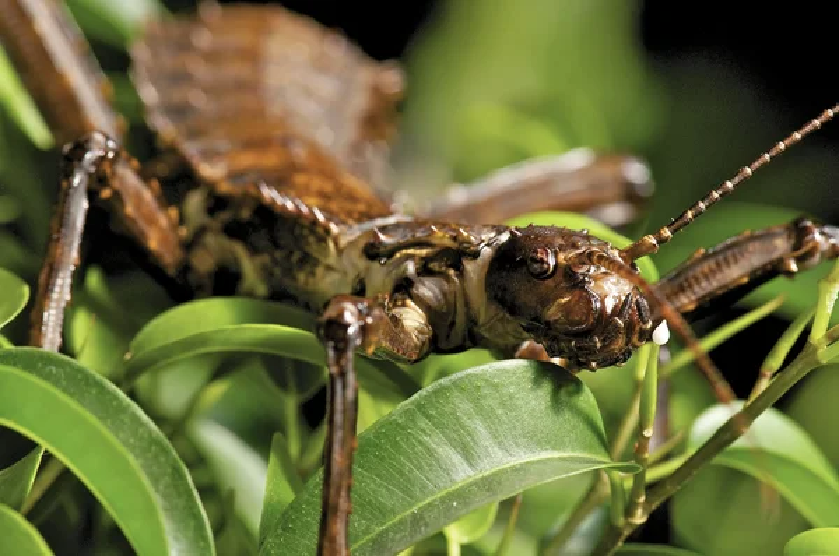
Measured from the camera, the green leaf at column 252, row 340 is 5 inches away.
